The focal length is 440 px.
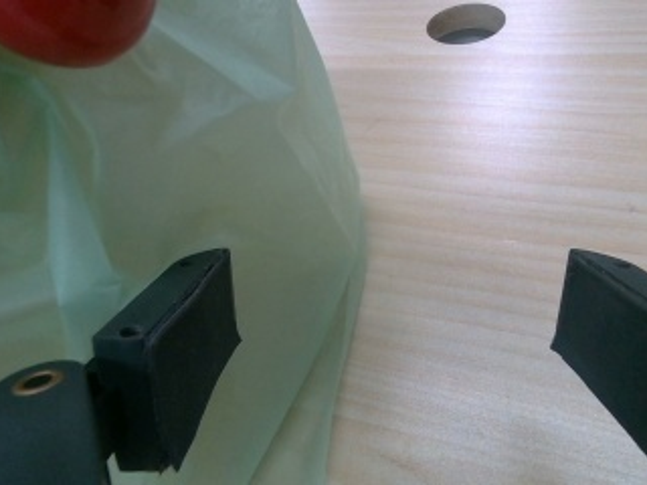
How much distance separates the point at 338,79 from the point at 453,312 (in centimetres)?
17.5

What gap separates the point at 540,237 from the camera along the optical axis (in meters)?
0.174

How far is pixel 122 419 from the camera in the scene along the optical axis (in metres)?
0.067

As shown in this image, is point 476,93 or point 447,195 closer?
point 447,195

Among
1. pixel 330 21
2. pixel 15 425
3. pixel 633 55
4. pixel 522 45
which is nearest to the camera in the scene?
pixel 15 425

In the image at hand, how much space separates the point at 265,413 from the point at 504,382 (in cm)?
8.4

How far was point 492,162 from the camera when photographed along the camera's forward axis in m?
0.204

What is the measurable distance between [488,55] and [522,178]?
10.2cm

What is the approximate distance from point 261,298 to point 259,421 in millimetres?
46

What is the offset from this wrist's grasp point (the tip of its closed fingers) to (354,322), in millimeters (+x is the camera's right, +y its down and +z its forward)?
(-4, 25, 64)

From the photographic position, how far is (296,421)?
0.520ft

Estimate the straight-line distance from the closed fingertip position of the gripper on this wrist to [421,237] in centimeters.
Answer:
8.4

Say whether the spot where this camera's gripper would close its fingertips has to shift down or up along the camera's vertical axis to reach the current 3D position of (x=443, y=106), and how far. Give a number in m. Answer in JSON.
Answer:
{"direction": "up", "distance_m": 0.081}

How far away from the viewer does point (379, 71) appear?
0.892ft

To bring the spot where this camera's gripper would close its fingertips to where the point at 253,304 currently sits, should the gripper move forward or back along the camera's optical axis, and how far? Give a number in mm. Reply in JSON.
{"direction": "forward", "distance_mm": 30}

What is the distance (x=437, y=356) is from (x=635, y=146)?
0.133 meters

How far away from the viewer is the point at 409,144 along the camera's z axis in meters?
0.226

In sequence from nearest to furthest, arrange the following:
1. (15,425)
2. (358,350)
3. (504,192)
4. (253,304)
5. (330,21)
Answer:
(15,425), (253,304), (358,350), (504,192), (330,21)

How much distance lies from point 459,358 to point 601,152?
11.8 cm

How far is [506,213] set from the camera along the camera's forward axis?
0.185 m

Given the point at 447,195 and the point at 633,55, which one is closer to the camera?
the point at 447,195

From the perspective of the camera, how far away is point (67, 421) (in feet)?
0.181

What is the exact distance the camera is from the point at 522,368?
5.78 inches

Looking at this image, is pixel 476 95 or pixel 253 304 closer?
pixel 253 304

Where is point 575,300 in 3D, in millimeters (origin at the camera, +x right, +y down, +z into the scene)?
(52, 12, 87)

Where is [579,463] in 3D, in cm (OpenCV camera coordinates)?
(7.7, 6.7, 12.6)

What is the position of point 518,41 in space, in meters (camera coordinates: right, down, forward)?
(0.117, -0.120, 0.254)
